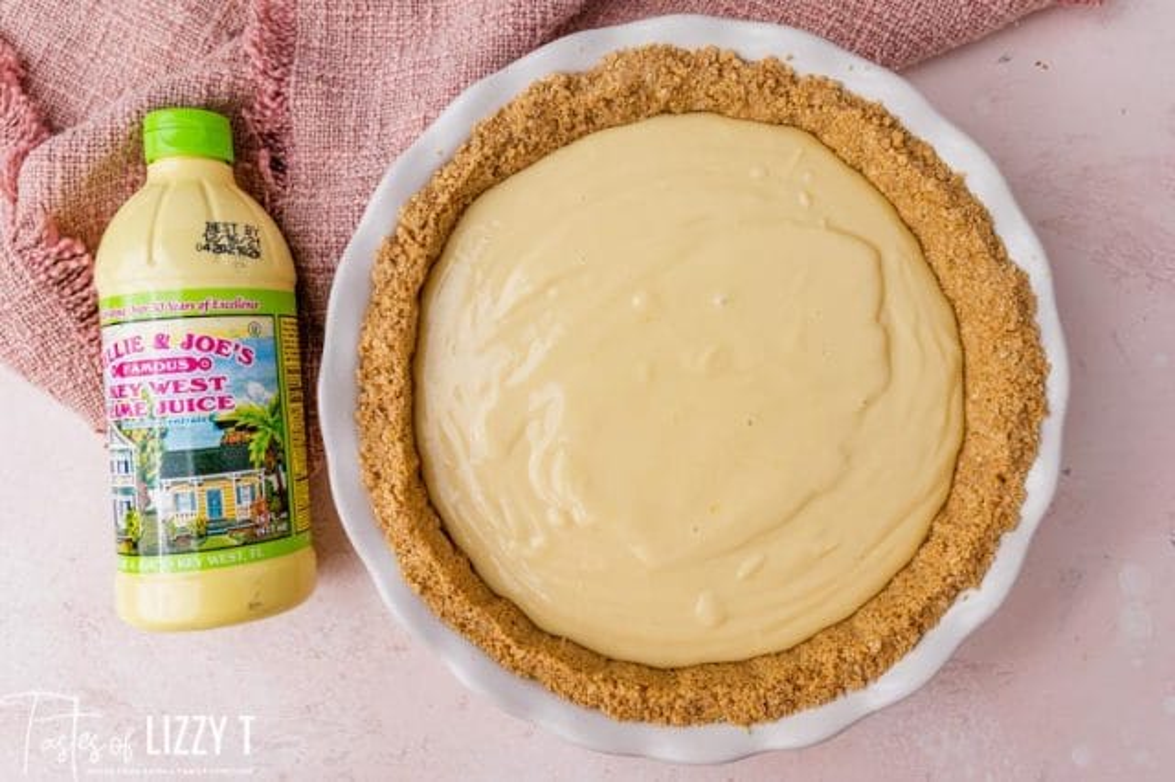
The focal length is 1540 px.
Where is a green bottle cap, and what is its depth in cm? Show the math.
Position in the image: (188, 134)
Edges: (144, 133), (232, 136)
Apparent size = √((232 - 144)² + (136 - 133)²) = 88 px
True size ≈ 3.2 cm
Distance = focal length · true size / apparent size = 1540 · 3.2 / 88 = 56.0 cm
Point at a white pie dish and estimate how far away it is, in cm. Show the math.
Position in the image: (347, 391)
Edges: (650, 755), (694, 17)
Apparent size = √((694 - 650)² + (755 - 17)²) = 739 px
True size ≈ 27.2 cm
Distance = focal length · true size / apparent size = 1540 · 27.2 / 739 = 56.7 cm
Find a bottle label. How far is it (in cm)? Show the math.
Position in the image: (206, 428)
Edges: (199, 289), (213, 564)
Apparent size = √((213 - 199)² + (564 - 289)²) = 275 px
True size ≈ 10.0 cm
Distance = focal length · true size / apparent size = 1540 · 10.0 / 275 = 56.0 cm
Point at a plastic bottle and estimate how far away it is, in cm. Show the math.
Position in the image: (202, 391)
Edges: (184, 109), (217, 623)
Apparent size = √((217 - 184)² + (623 - 109)²) = 515 px
True size ≈ 18.7 cm
Distance = focal length · true size / apparent size = 1540 · 18.7 / 515 = 55.9 cm
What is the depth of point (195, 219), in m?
0.56
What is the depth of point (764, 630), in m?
0.58
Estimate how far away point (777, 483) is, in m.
0.57
